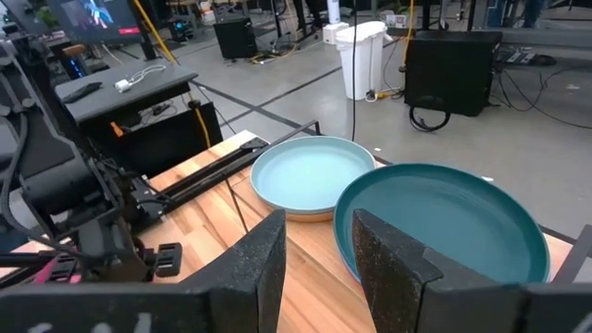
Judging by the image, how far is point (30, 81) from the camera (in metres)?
0.372

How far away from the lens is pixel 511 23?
2.580m

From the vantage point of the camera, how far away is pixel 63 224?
343mm

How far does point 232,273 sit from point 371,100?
10.253 ft

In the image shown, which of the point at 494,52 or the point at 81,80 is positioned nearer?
the point at 81,80

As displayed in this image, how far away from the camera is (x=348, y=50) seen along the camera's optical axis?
275.5 centimetres

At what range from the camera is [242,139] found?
92.1 cm

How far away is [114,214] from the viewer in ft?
1.207

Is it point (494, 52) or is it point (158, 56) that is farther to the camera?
point (494, 52)

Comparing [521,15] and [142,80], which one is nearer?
[142,80]

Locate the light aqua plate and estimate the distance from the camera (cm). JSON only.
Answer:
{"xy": [310, 176], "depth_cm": 48.0}

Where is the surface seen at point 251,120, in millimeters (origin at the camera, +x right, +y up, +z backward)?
(-435, 486, -3052)

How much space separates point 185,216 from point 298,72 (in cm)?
364.3

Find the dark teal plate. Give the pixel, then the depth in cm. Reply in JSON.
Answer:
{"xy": [444, 222], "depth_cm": 33.7}

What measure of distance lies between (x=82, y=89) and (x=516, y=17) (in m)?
3.325

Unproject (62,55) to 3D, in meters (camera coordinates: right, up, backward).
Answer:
(-2.464, 1.209, -3.155)

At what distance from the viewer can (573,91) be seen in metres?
2.469

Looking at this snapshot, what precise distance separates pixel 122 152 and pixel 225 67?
11.618 ft

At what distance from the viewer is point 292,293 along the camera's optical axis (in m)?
0.491
